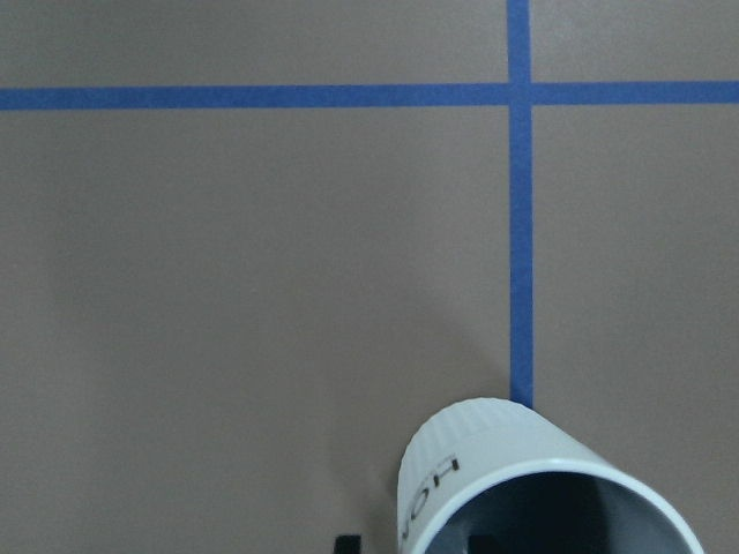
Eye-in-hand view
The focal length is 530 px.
Measured from the camera, the spot at pixel column 412, row 149 is nine inches away.
The z-distance from the camera to the spot at pixel column 27, row 137 is nine inches.
The estimated depth of the spot at pixel column 546, row 105 from the camera is nine inches.
Going straight from the spot at pixel column 412, row 149 to the spot at pixel column 293, row 425 covers five inches.
Measured from the camera, the spot at pixel column 219, row 35 is nine inches away.
The spot at pixel column 546, row 186 appears at a camera distance of nine inches.
